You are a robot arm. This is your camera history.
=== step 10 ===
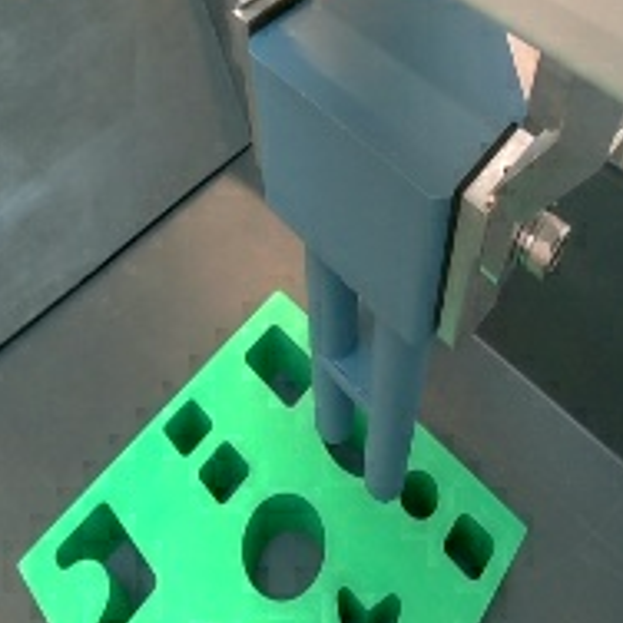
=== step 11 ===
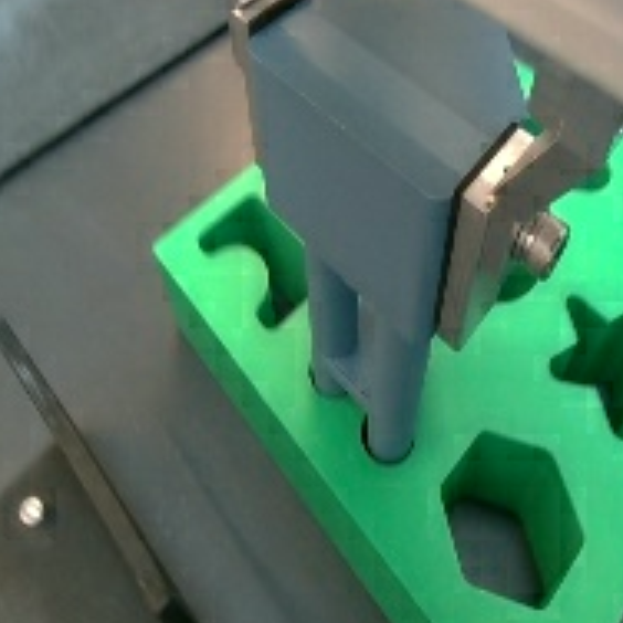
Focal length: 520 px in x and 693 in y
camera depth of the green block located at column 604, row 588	17 cm
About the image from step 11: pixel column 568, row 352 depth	22 cm
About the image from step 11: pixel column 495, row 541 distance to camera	23 cm
